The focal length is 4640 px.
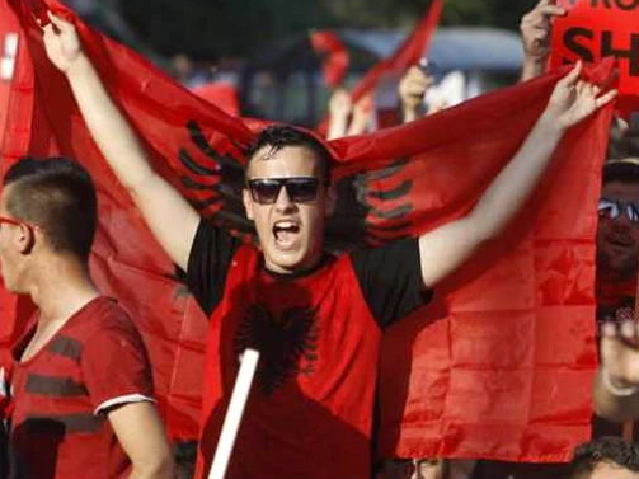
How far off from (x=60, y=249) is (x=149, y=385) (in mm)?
628

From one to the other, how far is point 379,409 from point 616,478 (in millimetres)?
734

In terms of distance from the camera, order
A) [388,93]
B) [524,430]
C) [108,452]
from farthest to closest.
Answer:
[388,93]
[524,430]
[108,452]

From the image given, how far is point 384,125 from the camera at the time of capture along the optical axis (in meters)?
24.4

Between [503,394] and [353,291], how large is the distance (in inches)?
46.8

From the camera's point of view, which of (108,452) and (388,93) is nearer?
(108,452)

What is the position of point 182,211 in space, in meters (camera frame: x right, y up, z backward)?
(-0.39, 0.08, -13.11)

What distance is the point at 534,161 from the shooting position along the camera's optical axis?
13294mm

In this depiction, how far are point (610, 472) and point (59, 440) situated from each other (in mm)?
2347

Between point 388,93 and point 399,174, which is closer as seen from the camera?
point 399,174

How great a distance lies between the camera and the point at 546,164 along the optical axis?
43.8 ft

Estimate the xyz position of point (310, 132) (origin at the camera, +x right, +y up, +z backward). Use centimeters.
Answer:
(-3, 30, -1317)

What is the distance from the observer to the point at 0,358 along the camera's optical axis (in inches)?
546

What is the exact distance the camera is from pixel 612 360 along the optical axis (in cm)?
934

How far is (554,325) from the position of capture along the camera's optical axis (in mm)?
13864

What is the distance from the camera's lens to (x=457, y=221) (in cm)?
1307

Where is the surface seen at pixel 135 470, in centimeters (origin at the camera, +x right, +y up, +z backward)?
(-45, -56, -1124)

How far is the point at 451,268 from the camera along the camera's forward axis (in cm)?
1290

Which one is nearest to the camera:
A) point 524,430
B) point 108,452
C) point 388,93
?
point 108,452

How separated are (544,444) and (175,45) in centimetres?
6624

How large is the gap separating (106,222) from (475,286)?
1.23 m

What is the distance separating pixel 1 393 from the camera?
45.0 ft

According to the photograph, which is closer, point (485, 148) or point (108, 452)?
point (108, 452)
